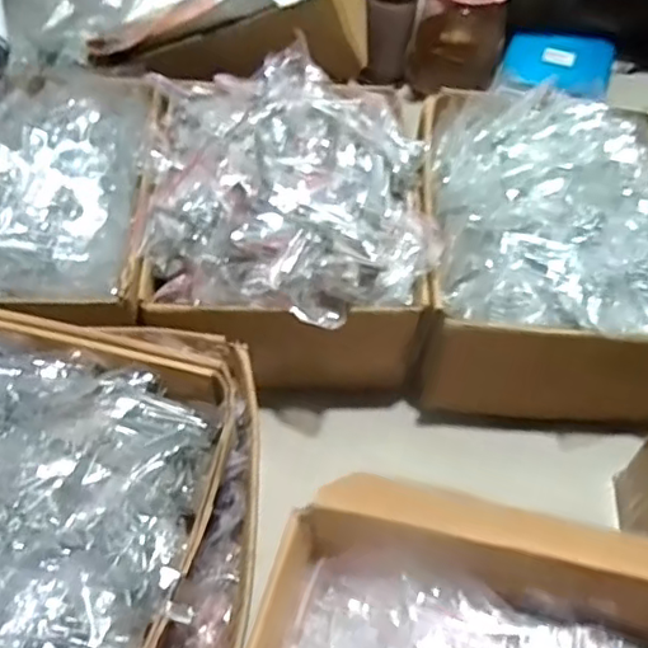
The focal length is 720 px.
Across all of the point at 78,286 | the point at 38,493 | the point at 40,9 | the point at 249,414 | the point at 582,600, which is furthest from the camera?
the point at 40,9

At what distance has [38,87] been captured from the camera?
782 millimetres

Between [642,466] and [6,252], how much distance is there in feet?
1.927

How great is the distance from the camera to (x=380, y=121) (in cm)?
73.1

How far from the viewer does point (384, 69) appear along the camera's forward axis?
1016 millimetres

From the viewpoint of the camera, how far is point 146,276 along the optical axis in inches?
25.41

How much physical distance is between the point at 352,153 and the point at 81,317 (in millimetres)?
284

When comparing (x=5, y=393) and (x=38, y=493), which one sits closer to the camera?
(x=38, y=493)

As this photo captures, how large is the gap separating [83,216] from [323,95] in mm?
265

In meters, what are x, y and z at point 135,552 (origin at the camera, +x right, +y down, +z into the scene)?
(-0.099, 0.120, 0.368)

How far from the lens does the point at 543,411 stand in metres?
0.688

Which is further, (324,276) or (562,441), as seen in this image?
(562,441)

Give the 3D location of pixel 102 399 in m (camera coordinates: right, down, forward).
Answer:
(-0.139, 0.048, 0.449)

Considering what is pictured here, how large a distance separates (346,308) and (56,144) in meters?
0.329

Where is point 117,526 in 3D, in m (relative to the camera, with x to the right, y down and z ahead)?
(-0.113, 0.111, 0.385)

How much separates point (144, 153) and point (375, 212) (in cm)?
24.1

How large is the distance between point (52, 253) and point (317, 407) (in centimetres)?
28.2

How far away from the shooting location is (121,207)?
69.8 cm

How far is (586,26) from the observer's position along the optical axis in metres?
1.195

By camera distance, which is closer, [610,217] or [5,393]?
[5,393]

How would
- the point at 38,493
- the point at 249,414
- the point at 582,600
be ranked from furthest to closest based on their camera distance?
the point at 249,414 → the point at 582,600 → the point at 38,493

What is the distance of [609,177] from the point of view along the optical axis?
0.702 metres

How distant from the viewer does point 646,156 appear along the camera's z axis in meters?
0.739
